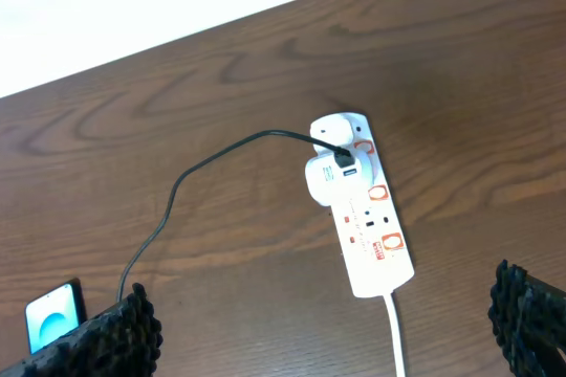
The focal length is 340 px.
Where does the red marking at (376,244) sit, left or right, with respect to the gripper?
right
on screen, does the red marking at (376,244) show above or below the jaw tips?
above
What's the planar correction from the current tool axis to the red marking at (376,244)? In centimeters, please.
right: 6.4 centimetres / down: 12.7 centimetres
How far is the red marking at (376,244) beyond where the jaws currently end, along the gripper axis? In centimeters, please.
approx. 22.2 centimetres
